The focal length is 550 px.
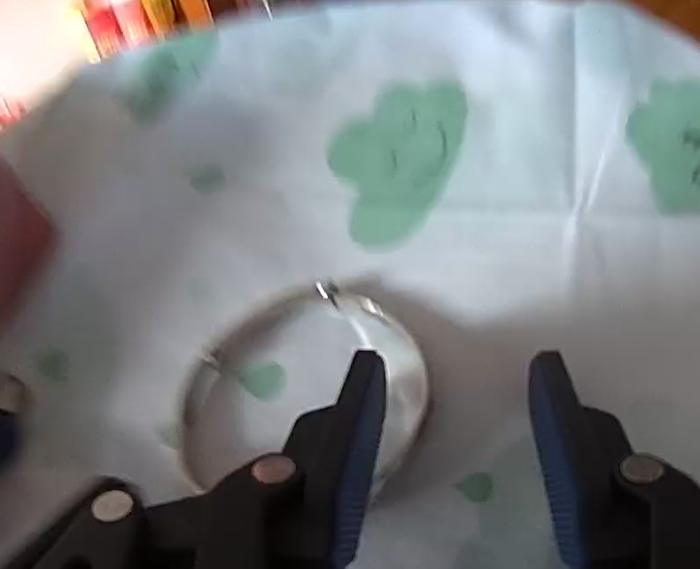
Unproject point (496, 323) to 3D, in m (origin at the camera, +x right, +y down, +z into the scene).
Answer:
(0.036, 0.010, 0.130)

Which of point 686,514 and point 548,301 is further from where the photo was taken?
point 548,301

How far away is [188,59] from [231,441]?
6.40 inches

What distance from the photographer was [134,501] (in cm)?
7.8

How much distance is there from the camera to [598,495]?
7.1 centimetres

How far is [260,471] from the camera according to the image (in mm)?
82

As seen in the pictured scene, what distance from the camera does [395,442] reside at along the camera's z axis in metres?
0.122

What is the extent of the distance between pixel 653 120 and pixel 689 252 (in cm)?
4.9

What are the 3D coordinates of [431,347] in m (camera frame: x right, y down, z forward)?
(0.020, 0.016, 0.132)

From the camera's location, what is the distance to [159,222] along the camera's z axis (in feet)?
0.569

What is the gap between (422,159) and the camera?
0.161m

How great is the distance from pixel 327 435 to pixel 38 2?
140.9cm

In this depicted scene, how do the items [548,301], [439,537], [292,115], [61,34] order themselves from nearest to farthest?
[439,537]
[548,301]
[292,115]
[61,34]

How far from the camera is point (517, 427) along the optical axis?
11.6 cm

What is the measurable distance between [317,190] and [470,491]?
0.323ft

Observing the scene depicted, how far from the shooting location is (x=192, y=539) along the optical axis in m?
0.076

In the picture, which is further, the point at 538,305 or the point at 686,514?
the point at 538,305

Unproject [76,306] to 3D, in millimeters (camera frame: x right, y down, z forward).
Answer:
(-92, 9, 165)

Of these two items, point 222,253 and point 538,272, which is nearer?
point 538,272

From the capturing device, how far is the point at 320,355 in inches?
5.43

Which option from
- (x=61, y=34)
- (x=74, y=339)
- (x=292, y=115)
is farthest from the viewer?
(x=61, y=34)

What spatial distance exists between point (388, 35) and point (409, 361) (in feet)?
0.429

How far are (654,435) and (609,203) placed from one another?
0.214ft
